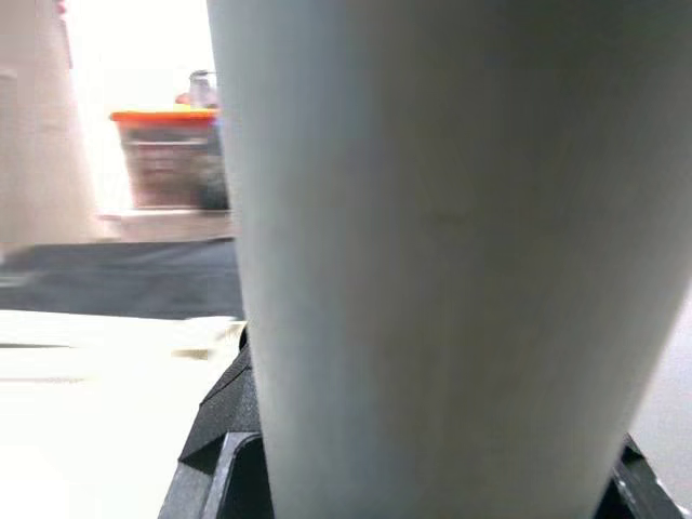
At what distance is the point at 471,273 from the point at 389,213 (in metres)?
0.010

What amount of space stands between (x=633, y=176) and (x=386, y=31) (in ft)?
0.092

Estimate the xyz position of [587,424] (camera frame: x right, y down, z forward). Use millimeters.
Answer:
(31, 22, 56)

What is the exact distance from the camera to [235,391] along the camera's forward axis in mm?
74

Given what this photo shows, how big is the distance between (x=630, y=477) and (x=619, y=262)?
0.038 m

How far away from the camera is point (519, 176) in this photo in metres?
0.042

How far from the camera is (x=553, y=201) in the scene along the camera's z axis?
0.043 metres

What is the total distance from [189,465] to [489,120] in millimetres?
61

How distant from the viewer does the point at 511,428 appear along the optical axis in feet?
0.174

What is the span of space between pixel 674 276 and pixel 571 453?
2.6 centimetres

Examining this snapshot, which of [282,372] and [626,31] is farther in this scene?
[282,372]

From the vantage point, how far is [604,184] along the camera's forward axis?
4.3 centimetres

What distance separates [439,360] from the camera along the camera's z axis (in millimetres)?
49

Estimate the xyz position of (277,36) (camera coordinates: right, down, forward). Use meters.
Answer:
(-0.007, -0.021, 0.043)

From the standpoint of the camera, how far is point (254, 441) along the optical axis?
0.066m

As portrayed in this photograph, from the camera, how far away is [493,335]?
4.8cm

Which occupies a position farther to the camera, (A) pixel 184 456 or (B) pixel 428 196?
(A) pixel 184 456

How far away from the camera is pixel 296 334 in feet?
0.180

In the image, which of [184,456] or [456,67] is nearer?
[456,67]

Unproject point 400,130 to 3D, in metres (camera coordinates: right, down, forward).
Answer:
(0.005, -0.012, 0.042)
